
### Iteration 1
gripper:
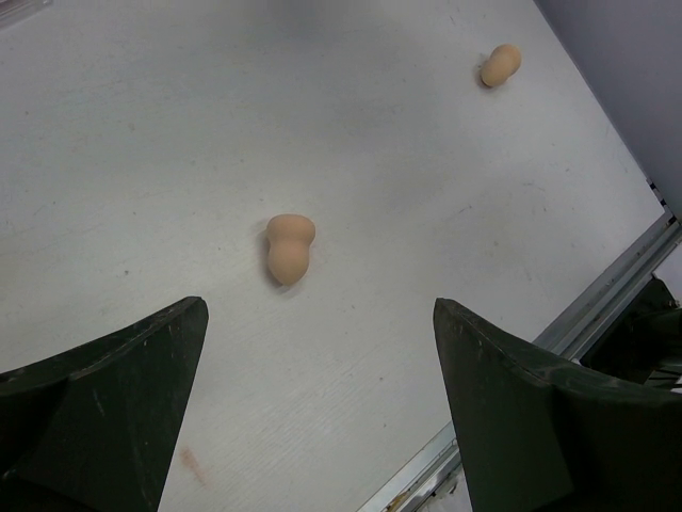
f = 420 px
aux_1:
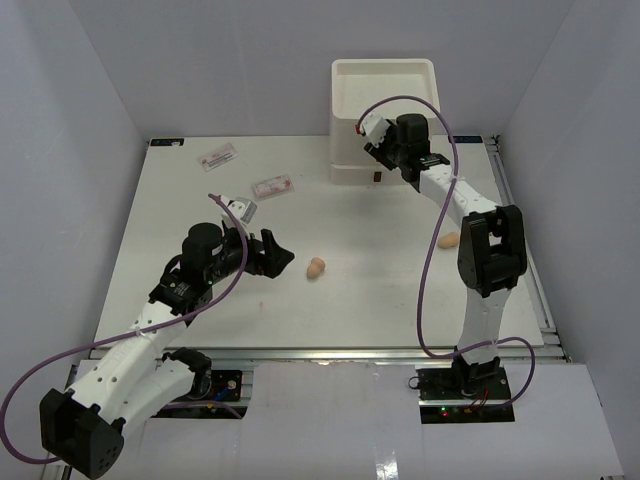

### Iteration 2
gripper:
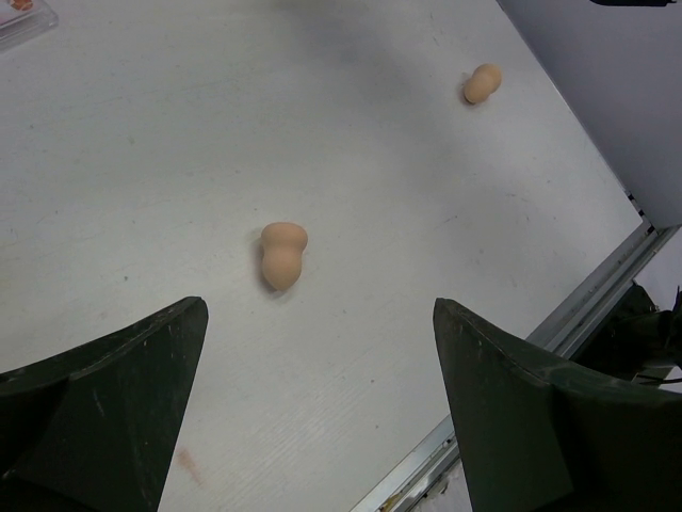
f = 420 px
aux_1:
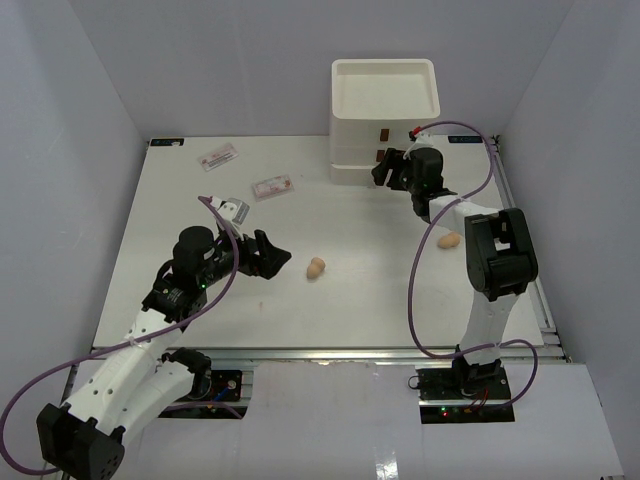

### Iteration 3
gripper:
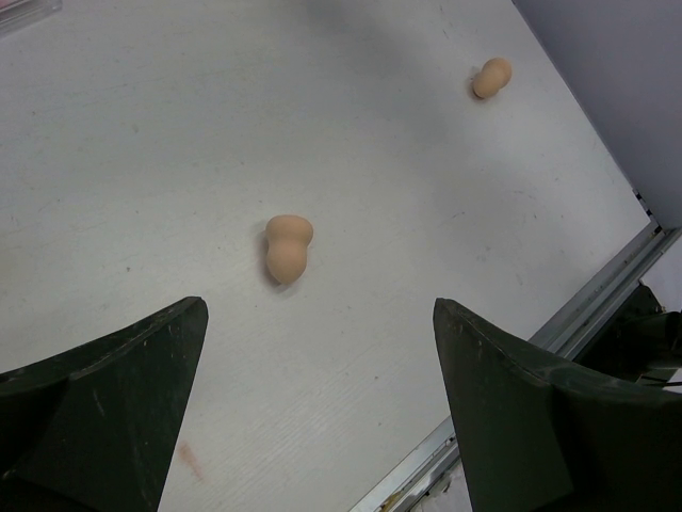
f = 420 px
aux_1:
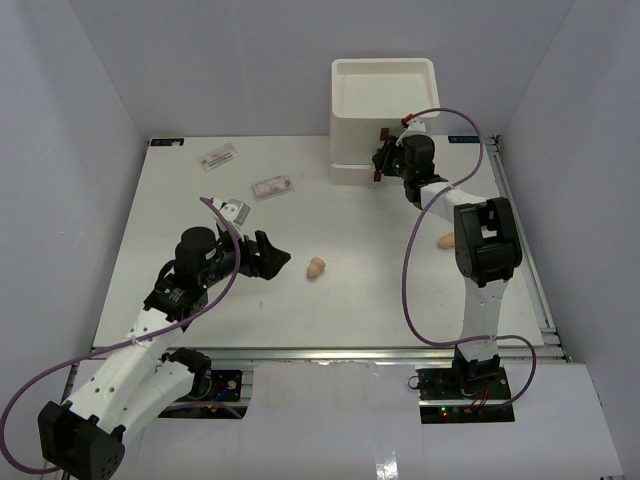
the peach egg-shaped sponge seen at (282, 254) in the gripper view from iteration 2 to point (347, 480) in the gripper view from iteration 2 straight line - 18.9 cm.
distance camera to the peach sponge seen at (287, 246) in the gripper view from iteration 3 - 33.1 cm.
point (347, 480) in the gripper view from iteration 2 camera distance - 33.5 cm.
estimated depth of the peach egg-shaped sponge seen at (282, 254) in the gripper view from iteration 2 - 33.7 cm.
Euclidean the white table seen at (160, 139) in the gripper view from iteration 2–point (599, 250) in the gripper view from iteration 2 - 55.7 cm.
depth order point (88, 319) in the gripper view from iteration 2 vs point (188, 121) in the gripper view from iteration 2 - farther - Point (188, 121) in the gripper view from iteration 2.
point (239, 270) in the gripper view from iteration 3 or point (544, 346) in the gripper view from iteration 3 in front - Point (239, 270) in the gripper view from iteration 3.
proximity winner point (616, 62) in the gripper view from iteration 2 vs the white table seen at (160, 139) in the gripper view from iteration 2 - The white table seen at (160, 139) in the gripper view from iteration 2.
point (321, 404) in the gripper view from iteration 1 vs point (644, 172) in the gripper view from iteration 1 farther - Point (644, 172) in the gripper view from iteration 1.
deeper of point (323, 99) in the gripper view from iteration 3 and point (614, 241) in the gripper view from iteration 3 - Point (614, 241) in the gripper view from iteration 3.
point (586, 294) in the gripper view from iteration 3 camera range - 51.2 cm.
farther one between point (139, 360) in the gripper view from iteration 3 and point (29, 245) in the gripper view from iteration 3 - Point (29, 245) in the gripper view from iteration 3.
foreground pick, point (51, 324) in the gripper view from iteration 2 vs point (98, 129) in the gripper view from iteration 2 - Point (51, 324) in the gripper view from iteration 2.
